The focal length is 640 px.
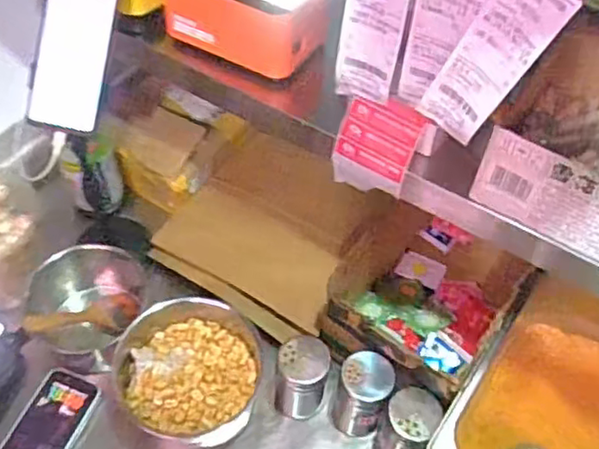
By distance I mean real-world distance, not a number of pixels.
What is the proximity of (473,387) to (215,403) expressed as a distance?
0.30 meters

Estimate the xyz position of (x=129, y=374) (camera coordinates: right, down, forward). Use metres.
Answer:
(-0.206, 0.182, 0.775)

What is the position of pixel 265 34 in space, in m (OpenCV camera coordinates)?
(-0.037, -0.211, 0.712)

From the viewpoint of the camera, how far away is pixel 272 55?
2.366 ft

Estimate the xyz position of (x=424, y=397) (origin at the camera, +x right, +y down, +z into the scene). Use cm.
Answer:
(14.1, 19.6, 72.1)

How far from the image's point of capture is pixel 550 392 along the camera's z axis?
0.84 metres

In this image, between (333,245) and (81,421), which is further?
(333,245)

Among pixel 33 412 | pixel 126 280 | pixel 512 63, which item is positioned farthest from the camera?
pixel 126 280

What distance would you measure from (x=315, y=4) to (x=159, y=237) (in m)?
0.40

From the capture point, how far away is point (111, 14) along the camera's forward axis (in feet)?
2.31

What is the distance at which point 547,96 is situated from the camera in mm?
714

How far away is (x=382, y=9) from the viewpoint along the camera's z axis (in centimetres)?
53.1

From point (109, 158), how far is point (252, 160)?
211 mm

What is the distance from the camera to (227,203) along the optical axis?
0.96 metres

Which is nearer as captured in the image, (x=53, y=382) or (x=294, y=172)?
(x=53, y=382)

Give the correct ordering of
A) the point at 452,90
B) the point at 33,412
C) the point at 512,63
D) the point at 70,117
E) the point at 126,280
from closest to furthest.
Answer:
the point at 512,63 < the point at 452,90 < the point at 70,117 < the point at 33,412 < the point at 126,280

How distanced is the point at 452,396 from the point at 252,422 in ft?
0.90

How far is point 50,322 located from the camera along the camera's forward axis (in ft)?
2.69

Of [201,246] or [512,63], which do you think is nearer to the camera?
[512,63]

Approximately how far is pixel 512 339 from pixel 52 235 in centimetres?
70.6

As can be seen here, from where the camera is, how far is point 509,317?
0.75 m

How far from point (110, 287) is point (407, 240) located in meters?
0.44

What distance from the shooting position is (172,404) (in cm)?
75.2
